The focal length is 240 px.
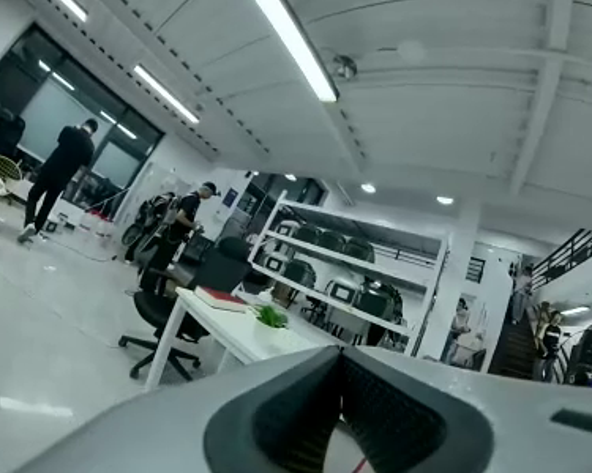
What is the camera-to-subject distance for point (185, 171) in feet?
16.056

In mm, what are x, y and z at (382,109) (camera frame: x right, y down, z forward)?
(820, -1255, 2048)

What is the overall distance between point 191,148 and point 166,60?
2.379 metres

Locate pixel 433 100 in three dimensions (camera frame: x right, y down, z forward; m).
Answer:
(1.135, -1.178, 1.635)

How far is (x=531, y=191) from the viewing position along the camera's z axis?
5.736 feet

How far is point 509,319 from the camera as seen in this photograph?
9.273 feet

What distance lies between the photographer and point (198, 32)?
2.039 meters

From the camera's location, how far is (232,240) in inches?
79.66

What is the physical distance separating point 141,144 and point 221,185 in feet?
6.431

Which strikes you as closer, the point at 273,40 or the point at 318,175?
the point at 273,40

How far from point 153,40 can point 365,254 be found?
3.692 m

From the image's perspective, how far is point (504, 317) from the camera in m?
2.826

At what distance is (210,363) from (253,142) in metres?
3.338

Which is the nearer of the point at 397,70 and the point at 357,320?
the point at 397,70

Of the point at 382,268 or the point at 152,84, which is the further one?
the point at 152,84

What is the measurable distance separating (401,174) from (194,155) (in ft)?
14.123

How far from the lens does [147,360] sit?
1390 mm

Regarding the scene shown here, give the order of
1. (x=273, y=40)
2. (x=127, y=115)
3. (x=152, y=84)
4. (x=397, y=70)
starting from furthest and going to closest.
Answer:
(x=127, y=115), (x=152, y=84), (x=273, y=40), (x=397, y=70)

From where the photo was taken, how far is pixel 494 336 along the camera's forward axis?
2.845 m

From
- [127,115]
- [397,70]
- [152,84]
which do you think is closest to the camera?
[397,70]

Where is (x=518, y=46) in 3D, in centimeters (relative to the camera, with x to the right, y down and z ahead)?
(134.3, -122.0, 83.7)

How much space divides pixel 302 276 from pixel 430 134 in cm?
197.3

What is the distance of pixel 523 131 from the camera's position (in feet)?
4.412
